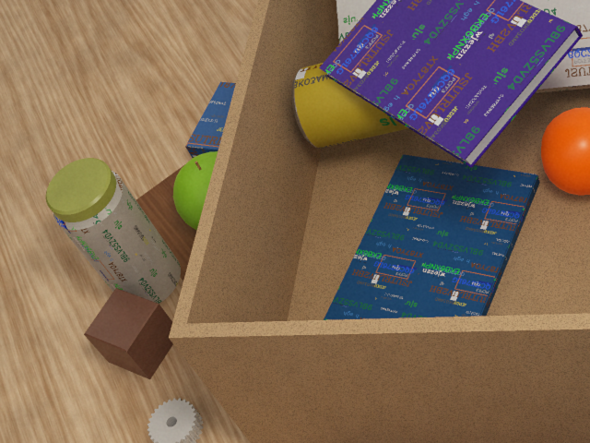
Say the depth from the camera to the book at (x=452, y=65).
35.5 in
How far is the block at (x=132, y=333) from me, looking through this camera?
38.6 in
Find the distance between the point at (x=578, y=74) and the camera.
38.8 in
